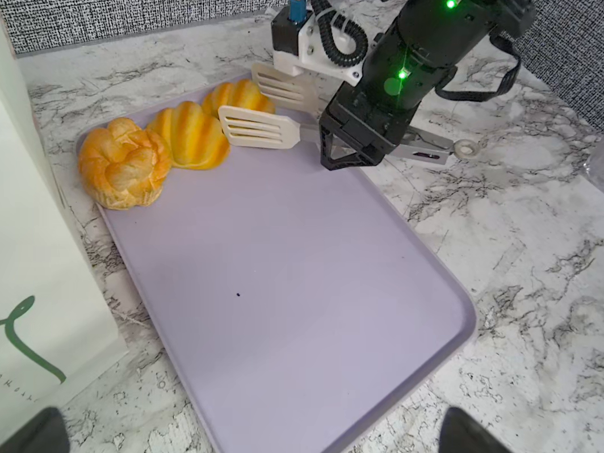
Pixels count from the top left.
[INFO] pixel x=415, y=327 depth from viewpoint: 37.3 cm
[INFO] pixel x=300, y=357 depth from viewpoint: 33.0 cm
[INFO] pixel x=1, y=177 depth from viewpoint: 11.0 cm
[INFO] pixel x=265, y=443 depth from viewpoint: 29.3 cm
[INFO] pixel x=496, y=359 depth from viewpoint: 38.3 cm
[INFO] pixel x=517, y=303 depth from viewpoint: 42.0 cm
